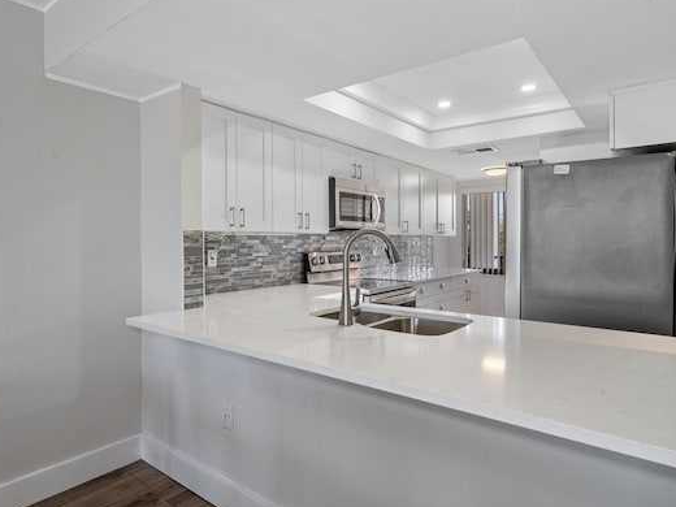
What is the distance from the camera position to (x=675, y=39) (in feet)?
5.73

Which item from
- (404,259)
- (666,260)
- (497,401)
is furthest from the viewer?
(404,259)

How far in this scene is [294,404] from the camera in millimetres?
1766

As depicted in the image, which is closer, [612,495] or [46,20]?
[612,495]

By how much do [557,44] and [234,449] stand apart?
7.50 feet

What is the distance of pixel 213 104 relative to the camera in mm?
2586

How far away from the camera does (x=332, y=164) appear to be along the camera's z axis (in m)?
3.58

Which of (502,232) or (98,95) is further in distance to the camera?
(502,232)

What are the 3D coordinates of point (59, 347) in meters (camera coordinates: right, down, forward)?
(-1.41, 0.48, 2.17)

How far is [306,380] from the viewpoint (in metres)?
1.72

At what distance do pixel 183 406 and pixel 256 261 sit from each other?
4.04 feet

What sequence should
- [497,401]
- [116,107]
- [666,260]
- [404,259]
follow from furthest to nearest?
[404,259] → [116,107] → [666,260] → [497,401]

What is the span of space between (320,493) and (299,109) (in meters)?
2.14

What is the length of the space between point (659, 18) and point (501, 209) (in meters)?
4.49

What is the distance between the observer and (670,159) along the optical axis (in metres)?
2.03

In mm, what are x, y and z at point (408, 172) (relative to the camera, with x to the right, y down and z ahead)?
(775, -894, 4709)

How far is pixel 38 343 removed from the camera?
2098 mm

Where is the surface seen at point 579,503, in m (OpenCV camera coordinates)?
(0.63, 0.65, 1.13)

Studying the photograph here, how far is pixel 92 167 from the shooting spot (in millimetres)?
2281

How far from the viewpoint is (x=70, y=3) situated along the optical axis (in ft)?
6.21

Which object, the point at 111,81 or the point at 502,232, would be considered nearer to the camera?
the point at 111,81

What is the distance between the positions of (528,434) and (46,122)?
244 cm

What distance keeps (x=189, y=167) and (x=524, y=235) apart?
1.86m
